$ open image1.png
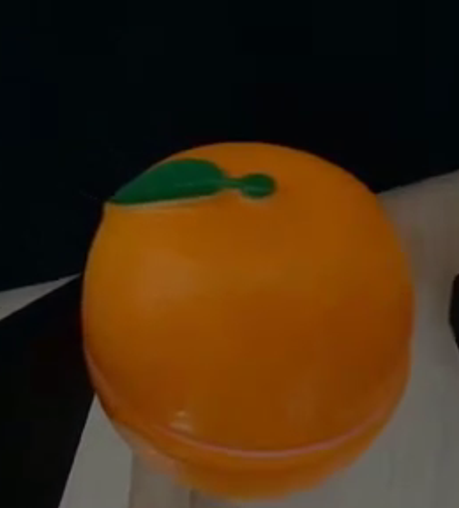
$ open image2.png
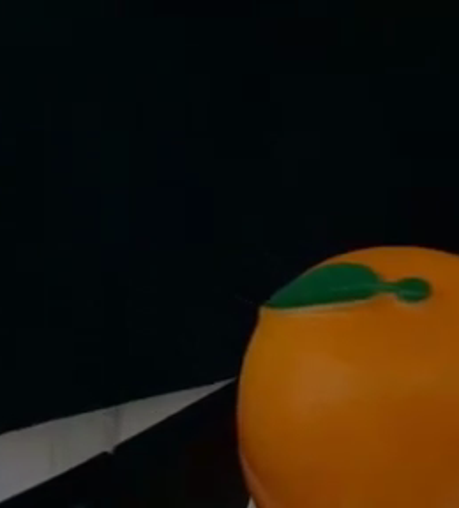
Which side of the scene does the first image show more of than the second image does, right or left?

right

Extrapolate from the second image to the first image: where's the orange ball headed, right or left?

left

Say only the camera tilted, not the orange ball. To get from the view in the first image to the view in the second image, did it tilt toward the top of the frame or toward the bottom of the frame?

toward the top of the frame

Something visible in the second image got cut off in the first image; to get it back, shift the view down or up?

up

